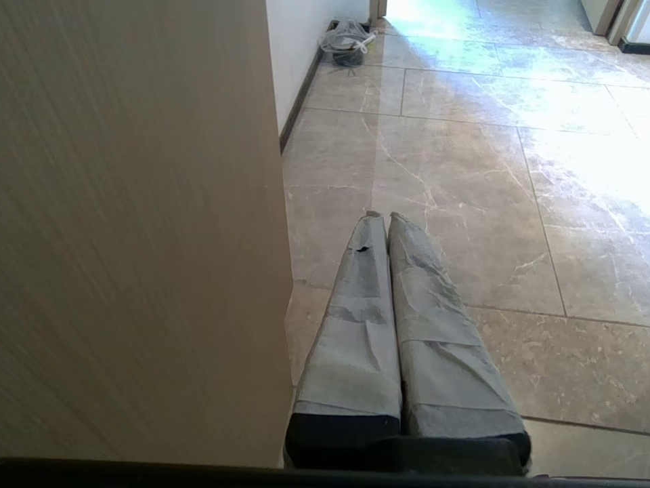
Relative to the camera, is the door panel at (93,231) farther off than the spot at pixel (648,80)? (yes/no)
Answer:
no
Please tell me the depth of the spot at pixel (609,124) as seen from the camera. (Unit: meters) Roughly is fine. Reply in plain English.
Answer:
From the lens, the spot at pixel (609,124) is about 1.55 m away.
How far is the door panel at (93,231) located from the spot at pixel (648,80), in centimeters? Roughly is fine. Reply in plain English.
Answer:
Between the door panel at (93,231) and the spot at pixel (648,80), the distance is 228 cm.
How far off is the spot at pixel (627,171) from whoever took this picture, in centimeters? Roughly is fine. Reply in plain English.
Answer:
Looking through the camera, the spot at pixel (627,171) is about 135 cm away.
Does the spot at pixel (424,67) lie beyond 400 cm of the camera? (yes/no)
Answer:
no
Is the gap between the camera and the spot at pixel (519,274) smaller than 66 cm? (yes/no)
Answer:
no
